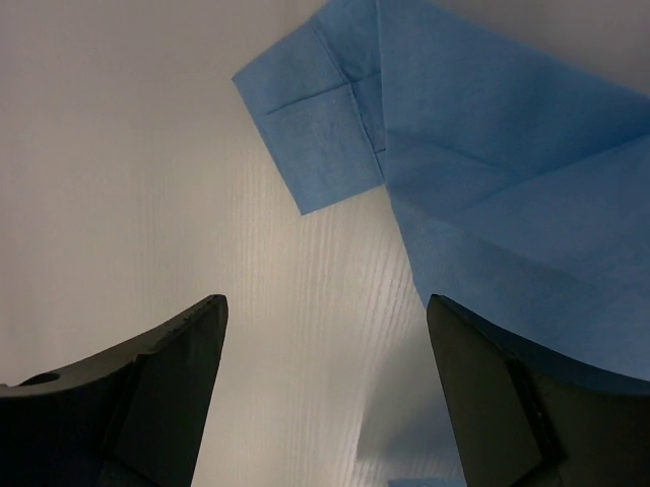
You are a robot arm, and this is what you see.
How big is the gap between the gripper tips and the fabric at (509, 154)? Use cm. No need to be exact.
roughly 13 centimetres
